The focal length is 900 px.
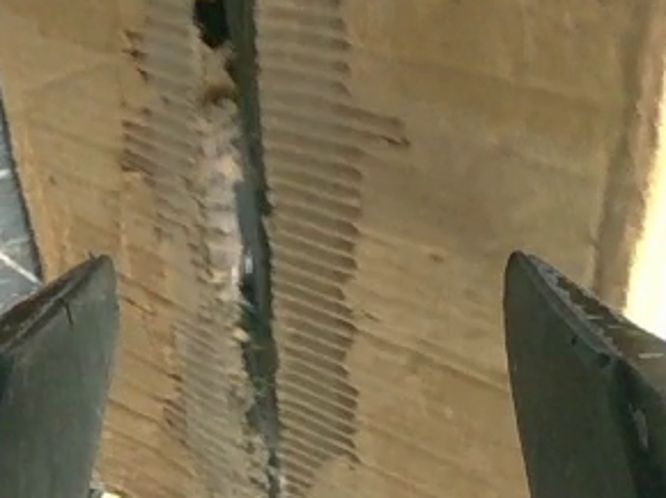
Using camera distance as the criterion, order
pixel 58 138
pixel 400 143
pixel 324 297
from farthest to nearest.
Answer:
pixel 58 138 → pixel 324 297 → pixel 400 143

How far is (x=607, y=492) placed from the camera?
9.8 centimetres

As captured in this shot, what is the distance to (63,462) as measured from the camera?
118 mm

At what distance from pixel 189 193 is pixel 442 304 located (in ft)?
0.19

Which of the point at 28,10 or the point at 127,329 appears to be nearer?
the point at 28,10

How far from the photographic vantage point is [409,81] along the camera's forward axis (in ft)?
0.49

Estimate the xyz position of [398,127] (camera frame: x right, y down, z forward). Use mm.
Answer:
(11, -21, 156)

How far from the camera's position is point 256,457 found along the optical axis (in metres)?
0.23

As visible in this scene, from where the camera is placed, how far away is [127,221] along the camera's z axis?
209mm

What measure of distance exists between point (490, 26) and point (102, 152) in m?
0.10

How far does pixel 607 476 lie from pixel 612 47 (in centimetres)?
6.3

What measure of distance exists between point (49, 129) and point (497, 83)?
115mm

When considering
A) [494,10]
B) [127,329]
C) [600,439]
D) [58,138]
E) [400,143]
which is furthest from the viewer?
[127,329]

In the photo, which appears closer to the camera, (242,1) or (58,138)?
(242,1)

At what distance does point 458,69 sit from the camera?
0.14 m

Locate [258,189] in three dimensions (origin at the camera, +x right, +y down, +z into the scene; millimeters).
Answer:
(-15, -12, 180)

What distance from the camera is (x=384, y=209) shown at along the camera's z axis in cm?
16.7

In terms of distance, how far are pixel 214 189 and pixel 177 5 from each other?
1.55 inches

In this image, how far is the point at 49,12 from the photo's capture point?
18.8 cm

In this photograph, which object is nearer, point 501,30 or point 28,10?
point 501,30

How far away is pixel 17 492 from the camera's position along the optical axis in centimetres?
10.1

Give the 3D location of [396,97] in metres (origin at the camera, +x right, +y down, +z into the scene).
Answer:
(0.011, -0.026, 0.153)

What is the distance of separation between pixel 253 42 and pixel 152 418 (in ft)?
0.40
